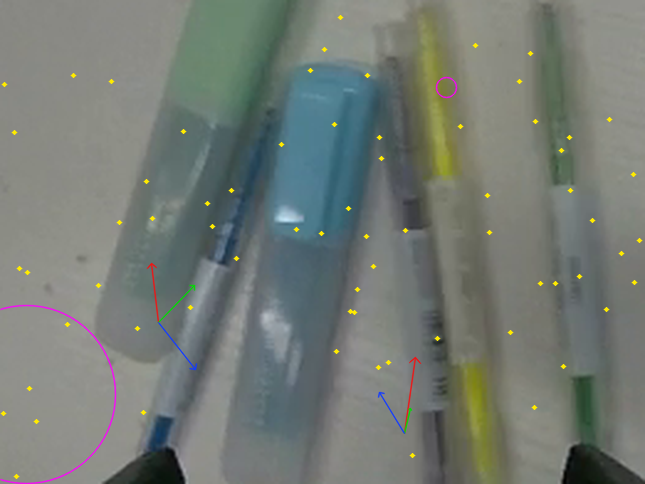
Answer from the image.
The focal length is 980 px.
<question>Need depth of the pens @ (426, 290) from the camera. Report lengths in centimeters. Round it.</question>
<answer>approx. 26 cm</answer>
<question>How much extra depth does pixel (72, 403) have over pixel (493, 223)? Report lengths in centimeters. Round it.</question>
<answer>approx. 5 cm</answer>
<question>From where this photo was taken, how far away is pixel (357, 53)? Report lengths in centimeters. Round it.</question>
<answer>approx. 26 cm</answer>
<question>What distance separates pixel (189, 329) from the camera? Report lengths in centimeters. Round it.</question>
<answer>approx. 28 cm</answer>
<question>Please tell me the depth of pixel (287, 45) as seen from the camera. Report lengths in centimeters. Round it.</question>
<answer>approx. 27 cm</answer>
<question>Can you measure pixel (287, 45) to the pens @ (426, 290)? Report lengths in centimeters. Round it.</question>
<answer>approx. 8 cm</answer>
